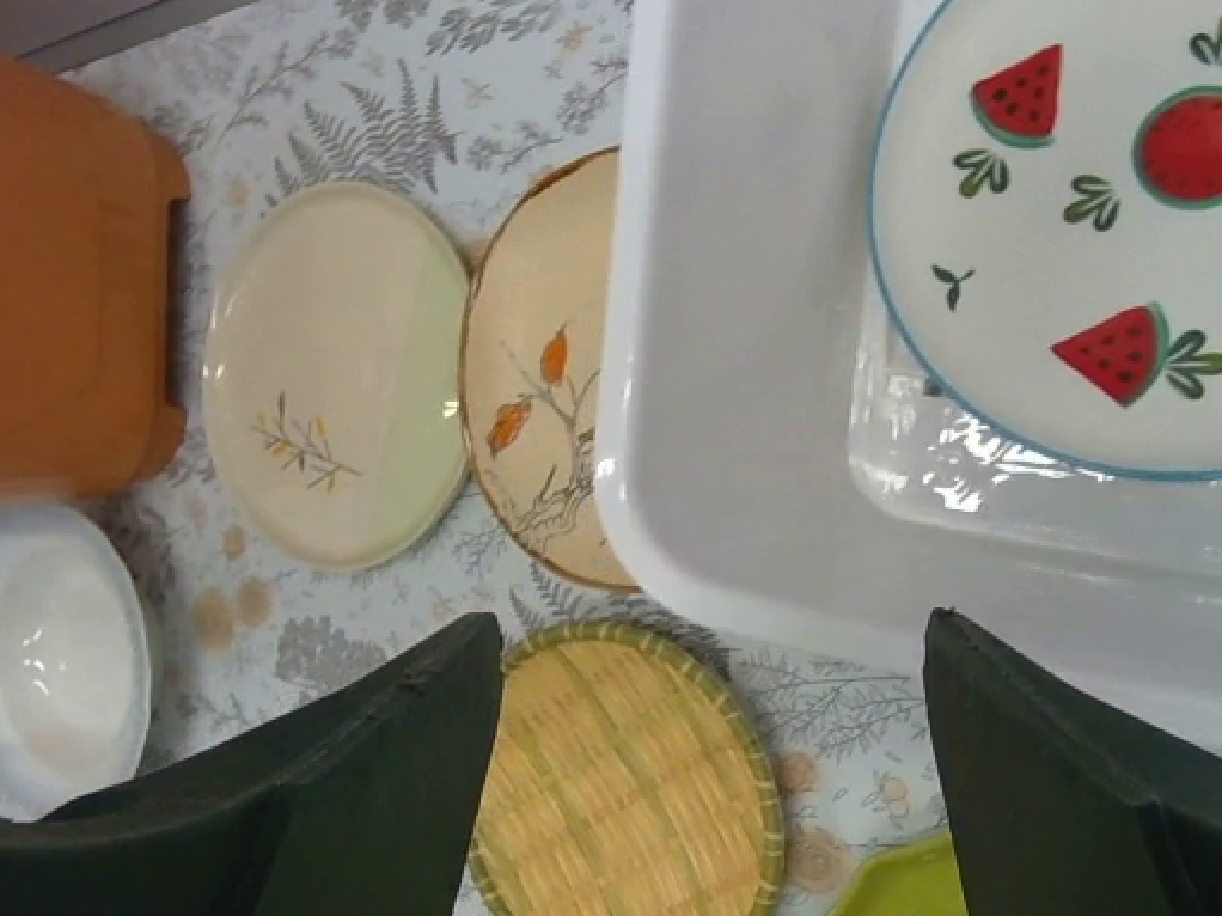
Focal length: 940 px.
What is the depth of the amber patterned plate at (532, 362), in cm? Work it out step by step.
True size: about 17.8 cm
Opposite edges: (536, 185), (549, 565)
Size in the image = sqrt((549 - 536)^2 + (565 - 185)^2) = 380 px
Depth = focal length * true size / size in the image = 940 * 17.8 / 380 = 44.0 cm
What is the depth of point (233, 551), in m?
0.570
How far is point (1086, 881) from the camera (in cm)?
8.4
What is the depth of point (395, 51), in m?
0.500
